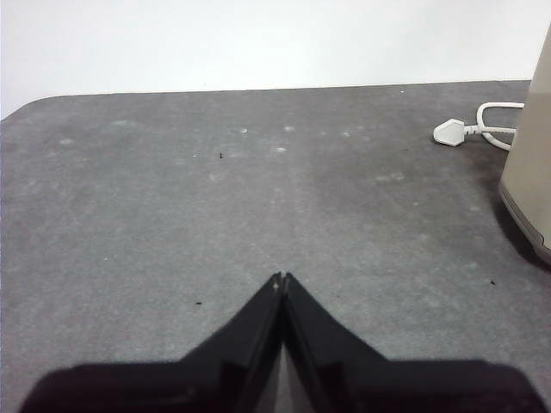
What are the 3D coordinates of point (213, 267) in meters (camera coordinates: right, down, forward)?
(-0.054, 0.047, 0.308)

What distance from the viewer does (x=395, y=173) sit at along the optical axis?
43.8cm

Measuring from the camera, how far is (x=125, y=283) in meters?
0.294

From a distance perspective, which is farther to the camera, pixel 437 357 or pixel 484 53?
pixel 484 53

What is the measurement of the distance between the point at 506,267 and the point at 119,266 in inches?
11.97

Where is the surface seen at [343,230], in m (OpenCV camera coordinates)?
(0.055, 0.021, 0.348)

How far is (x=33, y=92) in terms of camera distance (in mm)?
690

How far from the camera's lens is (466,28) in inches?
27.14

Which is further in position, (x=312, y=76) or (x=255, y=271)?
(x=312, y=76)

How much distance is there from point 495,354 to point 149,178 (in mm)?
359

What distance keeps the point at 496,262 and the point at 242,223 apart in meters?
0.213

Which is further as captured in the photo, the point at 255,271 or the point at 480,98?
the point at 480,98

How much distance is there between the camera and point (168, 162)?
18.39 inches

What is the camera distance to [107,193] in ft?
1.335

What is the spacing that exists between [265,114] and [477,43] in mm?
418

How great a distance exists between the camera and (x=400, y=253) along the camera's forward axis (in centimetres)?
32.1

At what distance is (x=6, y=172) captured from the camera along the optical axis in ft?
1.484
